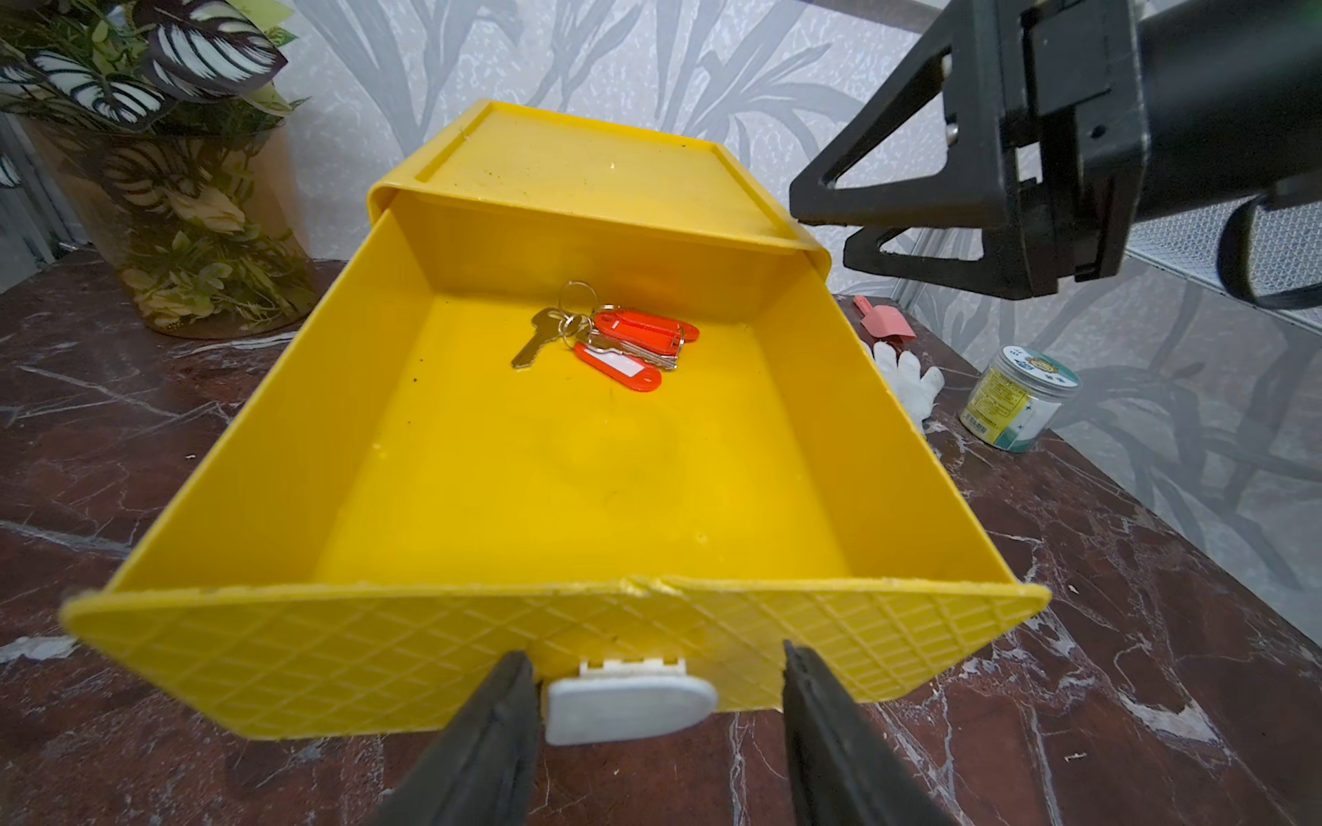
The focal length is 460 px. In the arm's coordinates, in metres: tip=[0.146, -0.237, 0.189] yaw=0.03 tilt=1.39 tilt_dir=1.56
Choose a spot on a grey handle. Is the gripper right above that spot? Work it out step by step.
Grey handle: at (629, 705)
Where the gripper would land: (652, 687)
Error right in the picture ~ -0.004 m
Error up in the picture ~ -0.002 m
Picture right, in the arm's axes = (cos(yaw), sin(yaw)) = (cos(0.03), sin(0.03)) = (1.000, 0.030)
Picture up, in the arm's axes = (-sin(yaw), cos(yaw)) = (-0.030, 1.000)
Move = error right * picture right + error up * picture up = -0.004 * (1.000, 0.030) + (-0.002) * (-0.030, 1.000) = (-0.004, -0.002) m
Goal = tip + move = (0.146, -0.237) + (-0.004, -0.002) = (0.142, -0.239) m
Length of the move = sqrt((-0.004)**2 + (-0.002)**2) = 0.004 m
Lined up (within 0.02 m)? 0.004 < 0.02, so yes
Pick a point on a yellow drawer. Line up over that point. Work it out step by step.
Yellow drawer: at (501, 643)
Where the gripper would land: (652, 687)
Error right in the picture ~ -0.032 m
Error up in the picture ~ 0.002 m
Picture right, in the arm's axes = (cos(yaw), sin(yaw)) = (cos(0.03), sin(0.03)) = (1.000, 0.030)
Picture up, in the arm's axes = (-sin(yaw), cos(yaw)) = (-0.030, 1.000)
Move = error right * picture right + error up * picture up = -0.032 * (1.000, 0.030) + 0.002 * (-0.030, 1.000) = (-0.032, 0.001) m
Goal = tip + move = (0.146, -0.237) + (-0.032, 0.001) = (0.114, -0.236) m
Length of the move = sqrt((-0.032)**2 + 0.001**2) = 0.032 m
Lined up to begin with (within 0.02 m)? 0.032 >= 0.02, so no
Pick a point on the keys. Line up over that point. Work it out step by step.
Keys: at (615, 339)
Where the gripper would land: (652, 687)
Error right in the picture ~ -0.017 m
Error up in the picture ~ 0.163 m
Picture right, in the arm's axes = (cos(yaw), sin(yaw)) = (cos(0.03), sin(0.03)) = (1.000, 0.030)
Picture up, in the arm's axes = (-sin(yaw), cos(yaw)) = (-0.030, 1.000)
Move = error right * picture right + error up * picture up = -0.017 * (1.000, 0.030) + 0.163 * (-0.030, 1.000) = (-0.022, 0.162) m
Goal = tip + move = (0.146, -0.237) + (-0.022, 0.162) = (0.124, -0.075) m
Length of the move = sqrt((-0.022)**2 + 0.162**2) = 0.163 m
Lined up to begin with (within 0.02 m)? 0.163 >= 0.02, so no
